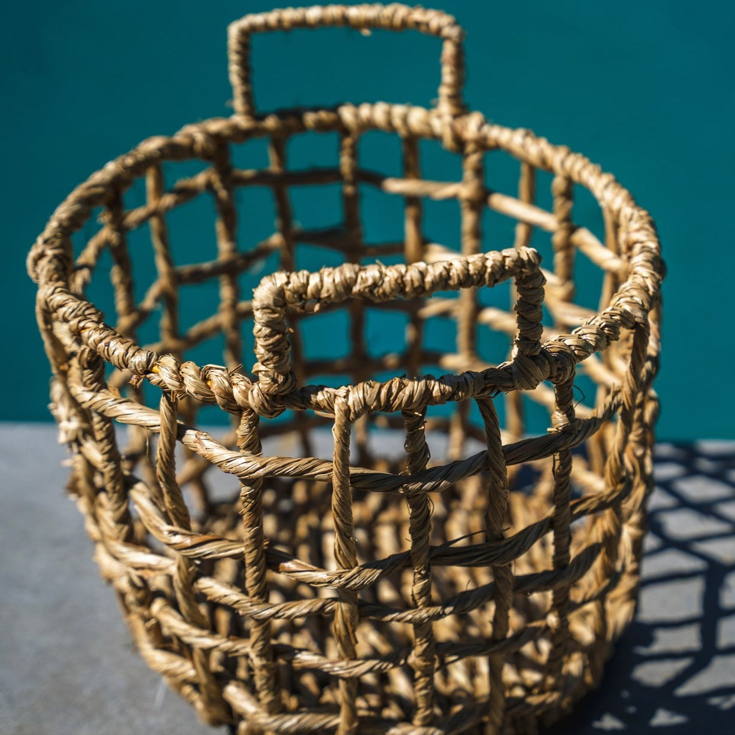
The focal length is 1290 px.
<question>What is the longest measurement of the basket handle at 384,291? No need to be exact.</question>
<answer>136 millimetres</answer>
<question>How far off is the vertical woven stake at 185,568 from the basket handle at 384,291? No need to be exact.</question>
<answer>218 millimetres</answer>
